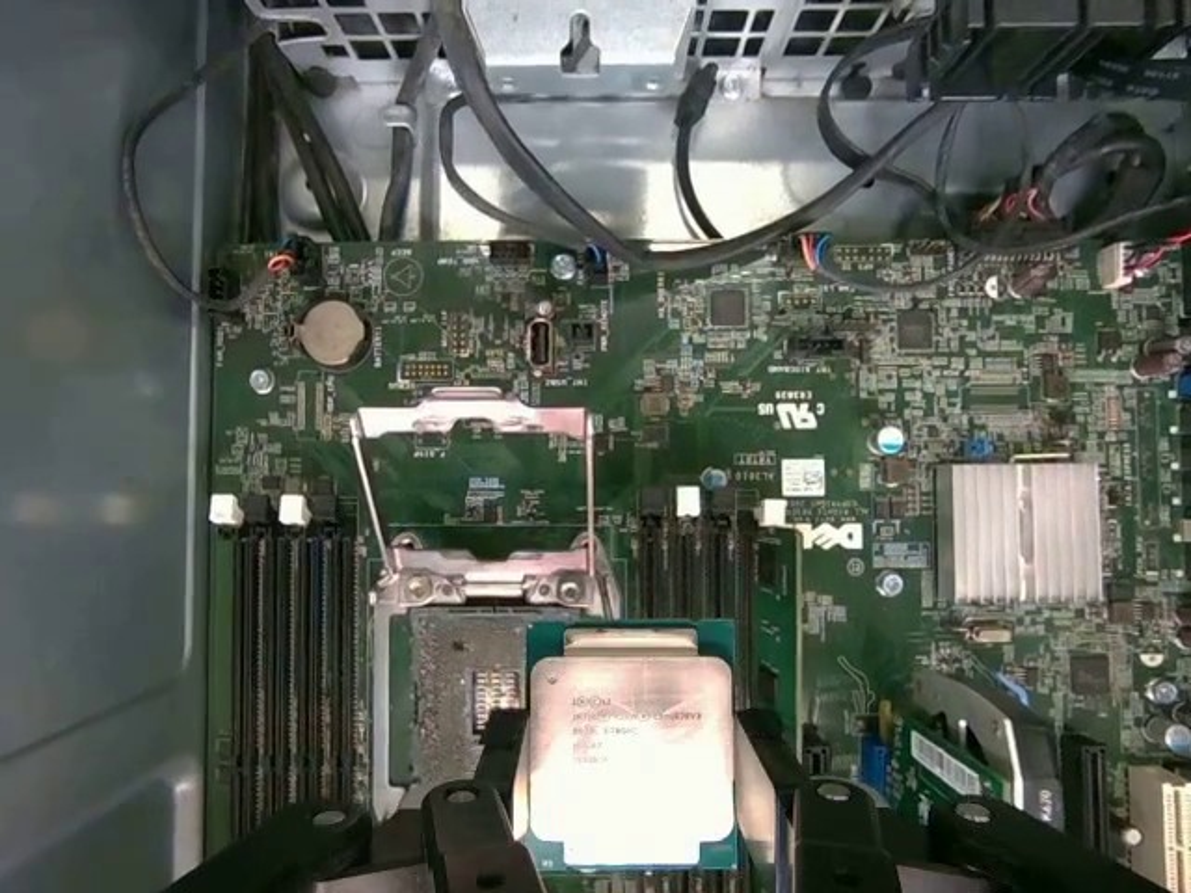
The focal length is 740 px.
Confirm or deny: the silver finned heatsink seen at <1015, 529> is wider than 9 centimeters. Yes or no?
No.

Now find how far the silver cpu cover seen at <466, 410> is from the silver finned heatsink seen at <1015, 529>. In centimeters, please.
16.7 centimeters.

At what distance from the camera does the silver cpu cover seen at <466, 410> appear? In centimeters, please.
22.8 centimeters.

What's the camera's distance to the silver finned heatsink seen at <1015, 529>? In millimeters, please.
215 millimeters.

